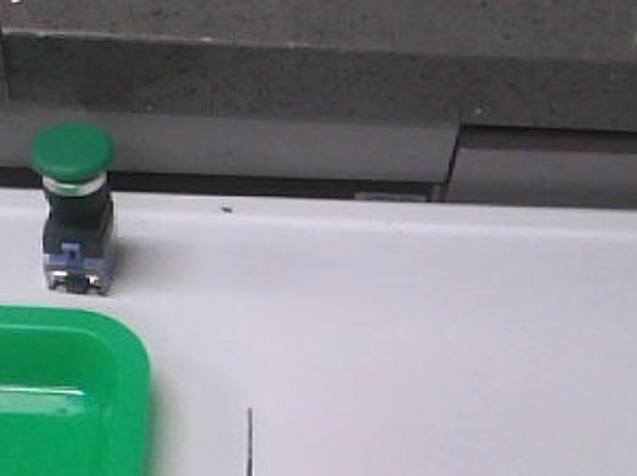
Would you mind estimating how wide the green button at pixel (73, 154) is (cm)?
3.5 cm
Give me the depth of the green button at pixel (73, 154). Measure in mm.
464 mm
